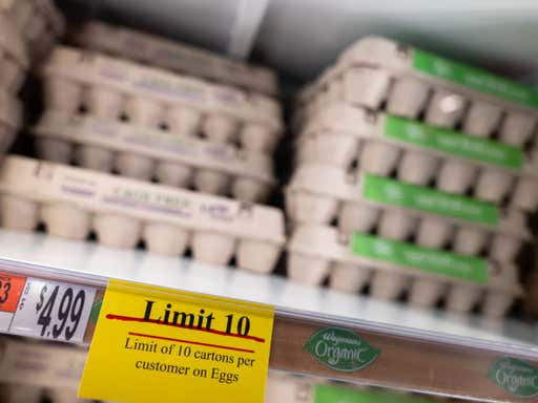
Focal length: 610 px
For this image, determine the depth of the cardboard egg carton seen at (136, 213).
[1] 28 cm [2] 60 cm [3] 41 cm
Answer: 2
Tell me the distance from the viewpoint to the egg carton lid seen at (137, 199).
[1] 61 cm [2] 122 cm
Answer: 1
